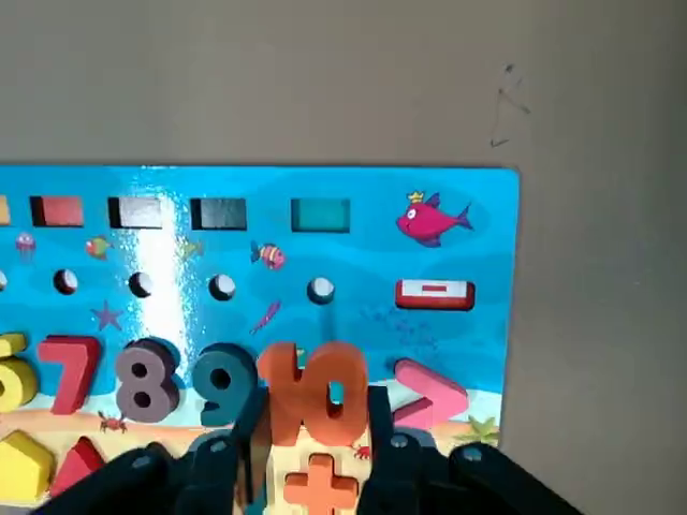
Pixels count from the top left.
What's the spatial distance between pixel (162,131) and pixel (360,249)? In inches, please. Estimated: 4.0 inches.
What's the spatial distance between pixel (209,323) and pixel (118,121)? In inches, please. Estimated: 3.9 inches.
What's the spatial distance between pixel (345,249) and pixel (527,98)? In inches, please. Estimated: 3.7 inches.
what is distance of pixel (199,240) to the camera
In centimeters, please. I'd estimate 18.4 centimeters.
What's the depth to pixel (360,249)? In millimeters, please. The depth is 178 millimeters.
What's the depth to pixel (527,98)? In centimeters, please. 16.3 centimeters, roughly.
